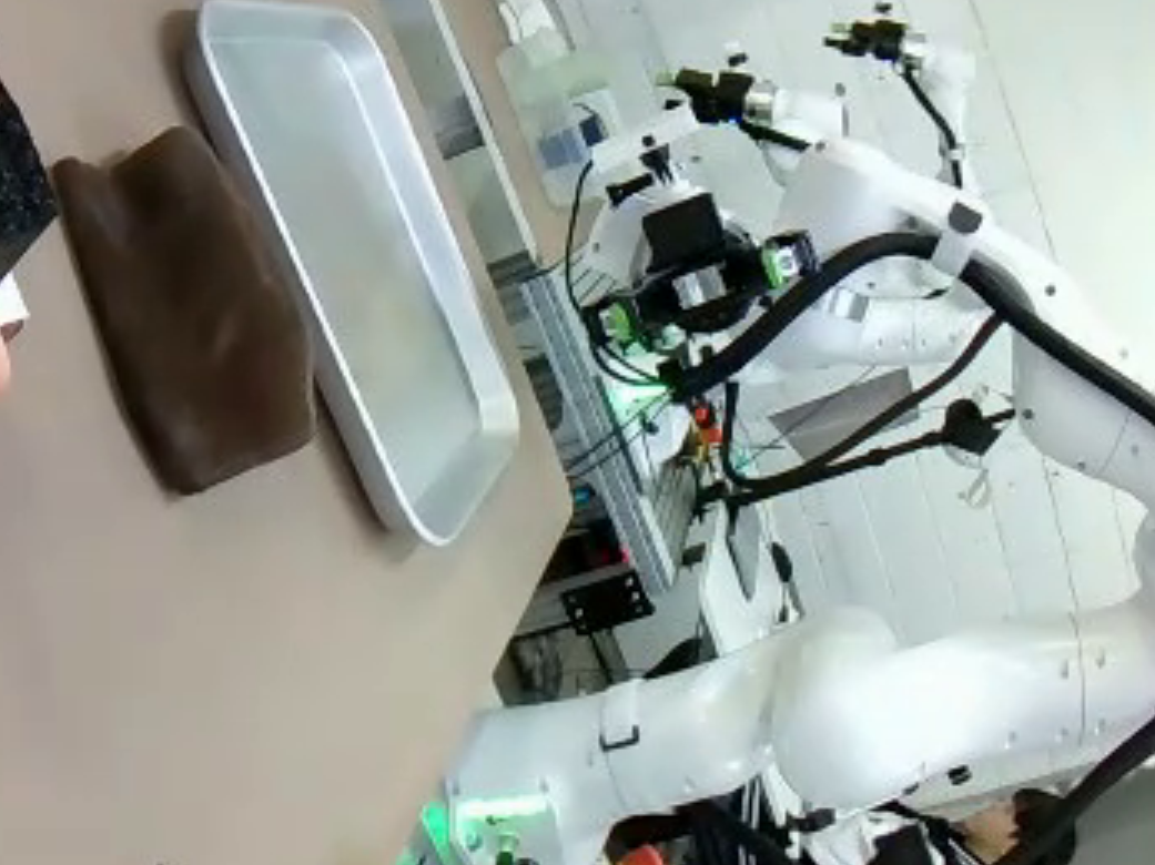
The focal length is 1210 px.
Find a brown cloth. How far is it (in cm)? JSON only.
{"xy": [204, 334], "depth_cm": 55.6}
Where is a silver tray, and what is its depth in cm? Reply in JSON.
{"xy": [291, 81], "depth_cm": 78.5}
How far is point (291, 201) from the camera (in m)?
0.736
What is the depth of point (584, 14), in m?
3.405
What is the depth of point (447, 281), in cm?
92.9
